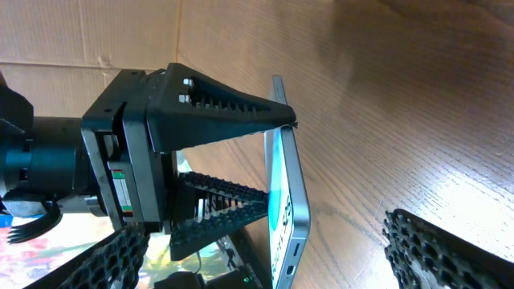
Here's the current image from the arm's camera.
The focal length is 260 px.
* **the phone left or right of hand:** Right
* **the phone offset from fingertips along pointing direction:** 0.016 metres
